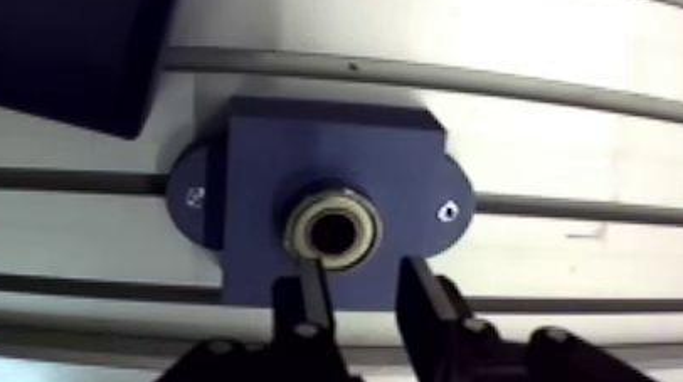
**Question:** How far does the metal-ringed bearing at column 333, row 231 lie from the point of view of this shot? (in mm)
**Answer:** Depth: 227 mm.

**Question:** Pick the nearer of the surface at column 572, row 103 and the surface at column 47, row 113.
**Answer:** The surface at column 47, row 113, it seems.

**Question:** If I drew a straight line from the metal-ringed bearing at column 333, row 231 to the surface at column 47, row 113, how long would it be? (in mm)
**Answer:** That's roughly 106 mm.

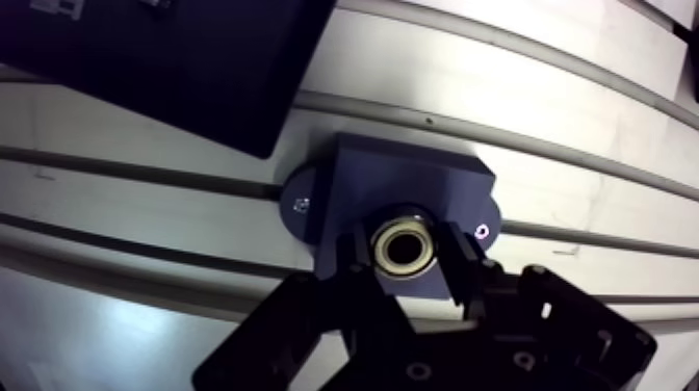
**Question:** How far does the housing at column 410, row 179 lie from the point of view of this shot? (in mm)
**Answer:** Depth: 174 mm.

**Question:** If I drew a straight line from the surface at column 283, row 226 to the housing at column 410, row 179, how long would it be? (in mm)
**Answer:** That's roughly 75 mm.

